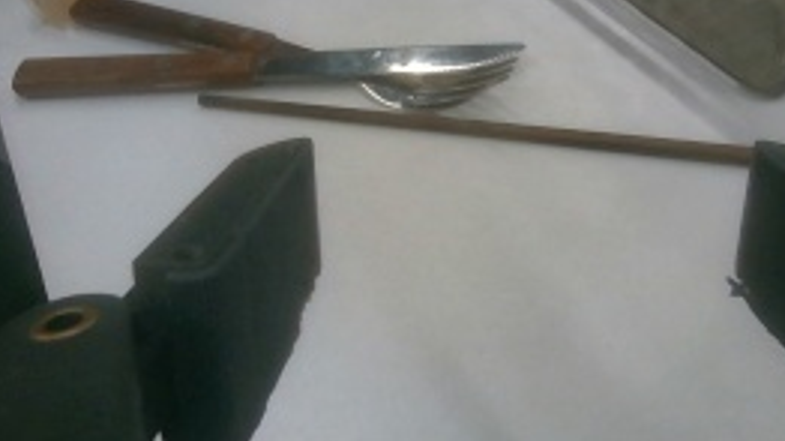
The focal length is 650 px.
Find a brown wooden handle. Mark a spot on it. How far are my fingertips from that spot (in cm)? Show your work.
Where the fingertips would meet: pixel (521, 173), depth ≈ 11.2 cm
Brown wooden handle: pixel (115, 73), depth ≈ 26.1 cm
Ahead = object depth - fingertip depth = 26.1 - 11.2 = 14.9 cm
Right of the fingertips ≈ -15.1 cm
Down from the fingertips ≈ -3.1 cm
Total distance = √(ahead² + right² + down²) = √(14.9² + (-15.1)² + (-3.1)²) = 21.4 cm
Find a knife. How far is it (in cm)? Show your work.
Position in the image: (423, 67)
Edges: (13, 80), (492, 66)
Apparent size = √((492 - 13)² + (80 - 66)²) = 479 px
Real size ≈ 19.3 cm
Depth = focal length · real size / apparent size = 650 · 19.3 / 479 = 26.2 cm
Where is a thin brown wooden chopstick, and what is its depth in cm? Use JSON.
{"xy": [723, 154], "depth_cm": 23.3}
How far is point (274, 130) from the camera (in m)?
0.249
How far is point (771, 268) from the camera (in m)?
0.092
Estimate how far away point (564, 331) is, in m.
0.193
